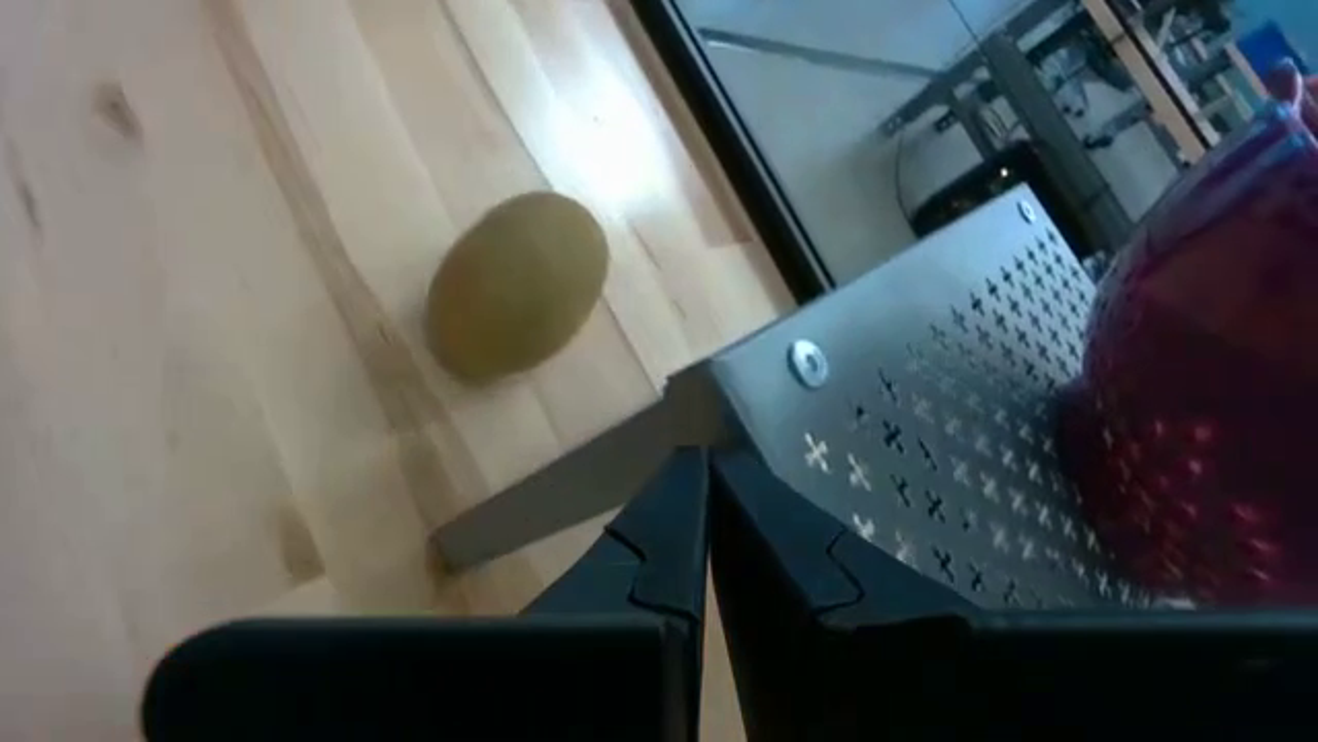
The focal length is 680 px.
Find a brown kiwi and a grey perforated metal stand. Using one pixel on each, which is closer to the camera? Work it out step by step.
Brown kiwi: at (515, 283), depth ~ 21.4 cm
Grey perforated metal stand: at (927, 475), depth ~ 13.3 cm
Comparison: 13.3 < 21.4
Closer: grey perforated metal stand
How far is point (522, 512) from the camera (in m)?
0.17
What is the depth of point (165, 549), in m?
0.17
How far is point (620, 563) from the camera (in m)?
0.07
